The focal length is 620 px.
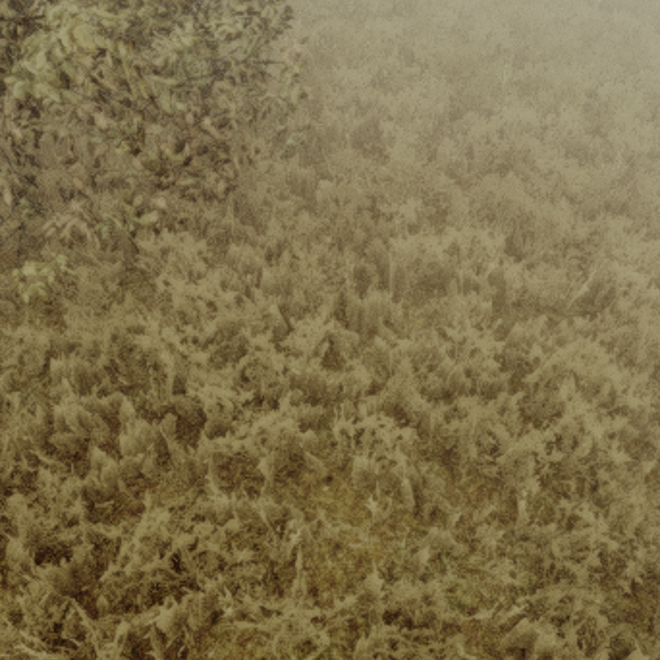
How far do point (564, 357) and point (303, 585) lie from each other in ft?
7.93

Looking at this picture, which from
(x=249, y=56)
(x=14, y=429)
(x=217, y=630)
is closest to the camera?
(x=217, y=630)

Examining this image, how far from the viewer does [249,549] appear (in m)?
3.97

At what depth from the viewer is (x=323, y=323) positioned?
501 cm

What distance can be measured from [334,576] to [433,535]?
26.8 inches

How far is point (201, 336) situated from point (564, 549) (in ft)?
9.48

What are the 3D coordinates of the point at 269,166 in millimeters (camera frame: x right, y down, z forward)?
(-591, -1655, 6466)

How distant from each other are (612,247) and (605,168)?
106 cm

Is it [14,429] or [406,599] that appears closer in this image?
[406,599]

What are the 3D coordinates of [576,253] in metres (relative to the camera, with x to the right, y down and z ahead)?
(2.32, -0.71, 5.62)

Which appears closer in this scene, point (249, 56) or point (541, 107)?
point (249, 56)

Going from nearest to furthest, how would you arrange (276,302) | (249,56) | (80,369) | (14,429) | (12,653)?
1. (12,653)
2. (14,429)
3. (80,369)
4. (276,302)
5. (249,56)

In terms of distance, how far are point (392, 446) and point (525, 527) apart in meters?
1.06

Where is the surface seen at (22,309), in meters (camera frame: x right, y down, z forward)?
(-2.46, -0.15, 5.26)

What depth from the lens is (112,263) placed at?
5.52 m

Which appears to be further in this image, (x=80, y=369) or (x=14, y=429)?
(x=80, y=369)

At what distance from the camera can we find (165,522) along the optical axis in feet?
12.1

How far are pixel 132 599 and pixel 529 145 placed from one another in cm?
566

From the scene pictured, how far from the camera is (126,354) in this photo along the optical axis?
182 inches

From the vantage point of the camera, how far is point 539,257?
18.3 ft

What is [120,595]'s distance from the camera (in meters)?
3.71

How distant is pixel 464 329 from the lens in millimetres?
5095

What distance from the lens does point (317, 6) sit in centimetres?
887
